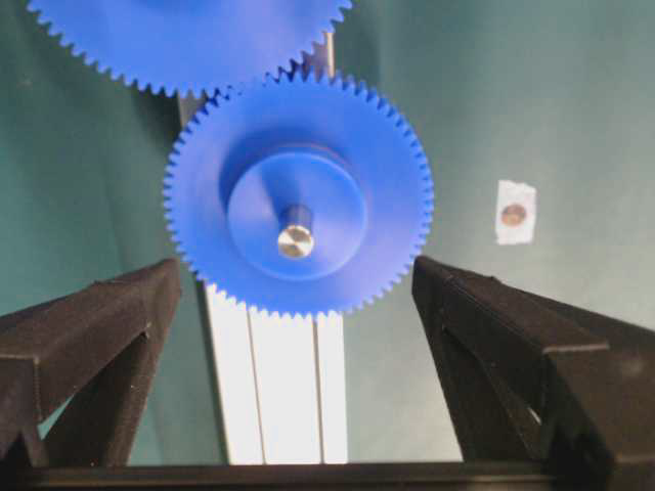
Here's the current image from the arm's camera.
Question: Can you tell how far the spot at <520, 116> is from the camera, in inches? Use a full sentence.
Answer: From where the picture was taken, the spot at <520, 116> is about 11.2 inches away.

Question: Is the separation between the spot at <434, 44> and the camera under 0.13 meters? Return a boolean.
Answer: False

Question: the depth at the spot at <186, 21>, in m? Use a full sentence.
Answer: Measured from the camera, the spot at <186, 21> is 0.218 meters away.

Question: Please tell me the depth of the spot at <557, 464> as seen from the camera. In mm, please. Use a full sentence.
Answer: The spot at <557, 464> has a depth from the camera of 93 millimeters.

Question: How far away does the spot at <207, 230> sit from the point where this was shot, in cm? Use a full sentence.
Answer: The camera is separated from the spot at <207, 230> by 25.0 centimeters.

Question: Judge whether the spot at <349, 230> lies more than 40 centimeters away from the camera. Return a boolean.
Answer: False

